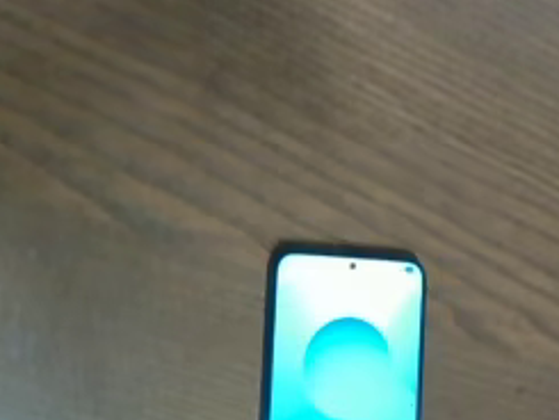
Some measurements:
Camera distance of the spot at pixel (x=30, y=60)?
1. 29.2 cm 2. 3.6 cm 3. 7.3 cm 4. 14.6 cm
1
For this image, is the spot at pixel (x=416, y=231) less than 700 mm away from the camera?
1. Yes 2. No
1
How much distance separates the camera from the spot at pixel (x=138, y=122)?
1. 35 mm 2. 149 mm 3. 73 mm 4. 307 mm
4
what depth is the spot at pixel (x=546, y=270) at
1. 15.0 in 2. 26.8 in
1
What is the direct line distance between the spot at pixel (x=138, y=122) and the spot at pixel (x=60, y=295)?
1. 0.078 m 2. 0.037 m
1
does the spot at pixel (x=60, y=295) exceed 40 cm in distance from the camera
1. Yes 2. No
2
